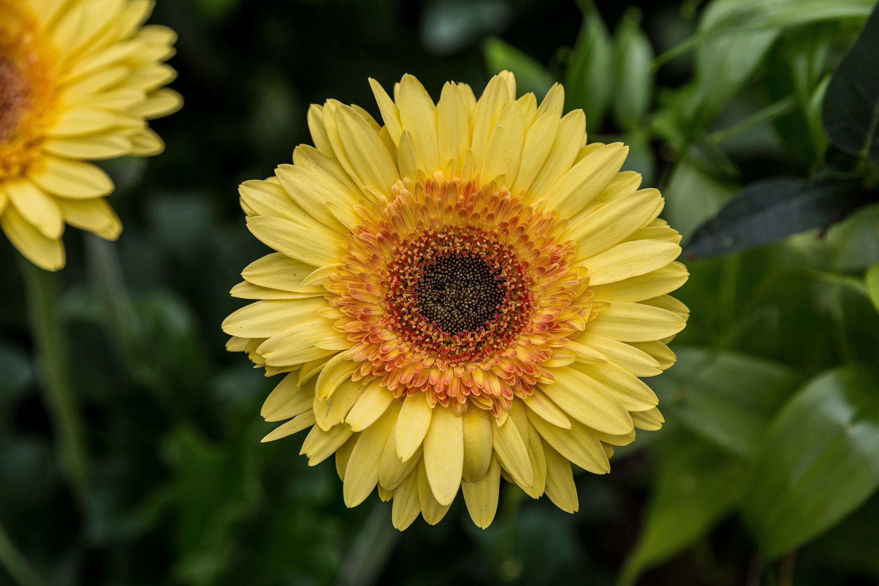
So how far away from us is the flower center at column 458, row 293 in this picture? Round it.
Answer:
~8 inches
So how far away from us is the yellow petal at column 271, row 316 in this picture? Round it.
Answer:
~7 inches
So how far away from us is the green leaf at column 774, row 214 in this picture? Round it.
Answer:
~8 inches
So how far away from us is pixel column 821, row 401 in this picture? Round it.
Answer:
~8 inches
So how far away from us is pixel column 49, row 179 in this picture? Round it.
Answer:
~8 inches
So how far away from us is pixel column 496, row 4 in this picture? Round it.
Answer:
~12 inches
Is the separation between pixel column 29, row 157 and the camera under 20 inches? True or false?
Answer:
true
